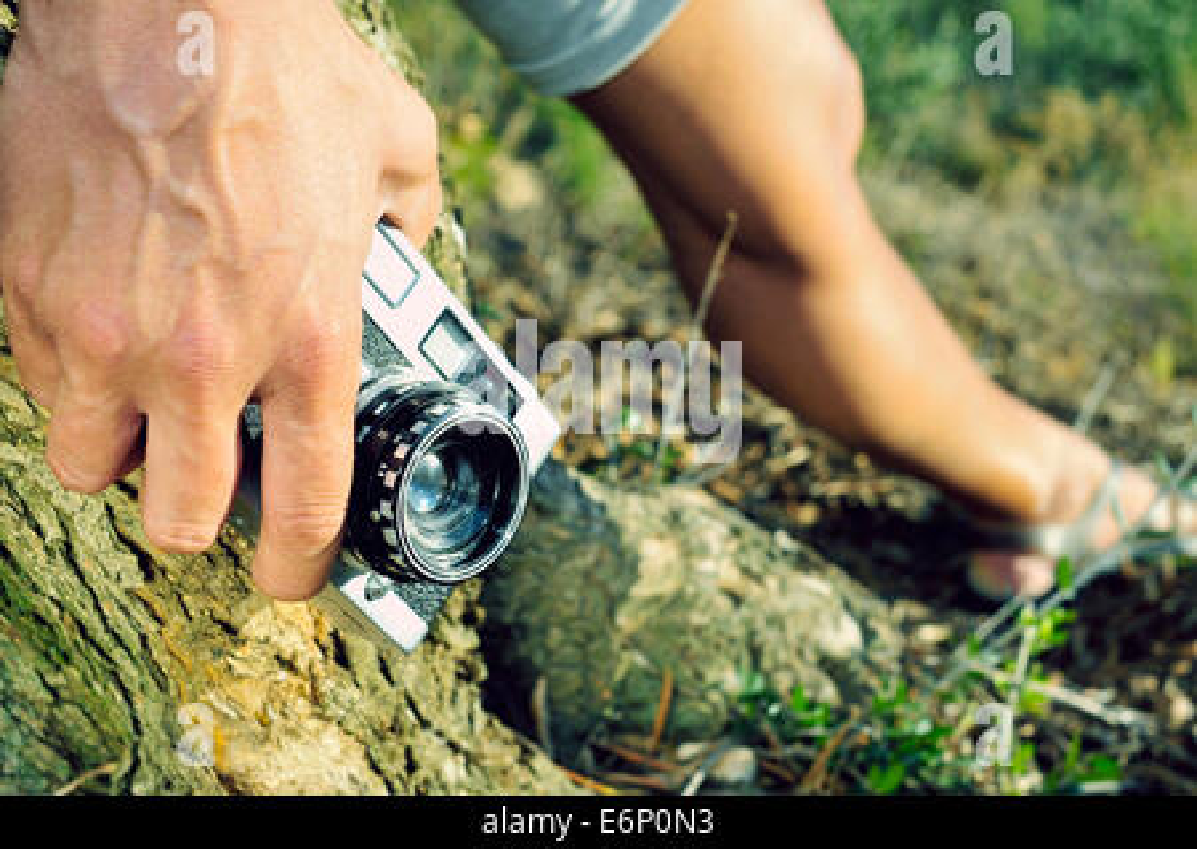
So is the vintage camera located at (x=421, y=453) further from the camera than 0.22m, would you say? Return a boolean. true
